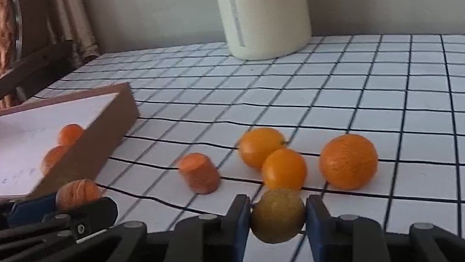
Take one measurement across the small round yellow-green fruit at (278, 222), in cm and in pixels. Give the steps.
True span ≈ 2.0 cm
Edge pixels: (278, 189), (278, 242)
Apparent span = 242 − 189 = 53 px
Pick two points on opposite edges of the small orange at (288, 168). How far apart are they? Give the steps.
True span ≈ 3.0 cm
Edge pixels: (262, 167), (306, 170)
Apparent span = √((306 − 262)² + (170 − 167)²) = 44 px
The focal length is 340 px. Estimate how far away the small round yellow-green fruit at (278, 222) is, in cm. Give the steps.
Distance from the camera = focal length × true span ÷ apparent span = 340 × 2.0 ÷ 53 = 12.8 cm
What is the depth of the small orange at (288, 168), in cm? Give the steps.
Distance from the camera = focal length × true span ÷ apparent span = 340 × 3.0 ÷ 44 = 23.2 cm
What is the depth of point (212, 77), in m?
0.471
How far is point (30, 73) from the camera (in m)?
0.636
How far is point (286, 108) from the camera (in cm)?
35.1
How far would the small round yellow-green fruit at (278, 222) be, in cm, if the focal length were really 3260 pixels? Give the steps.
Distance from the camera = focal length × true span ÷ apparent span = 3260 × 2.0 ÷ 53 = 123.0 cm
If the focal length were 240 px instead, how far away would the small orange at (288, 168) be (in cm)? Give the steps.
Distance from the camera = focal length × true span ÷ apparent span = 240 × 3.0 ÷ 44 = 16.4 cm
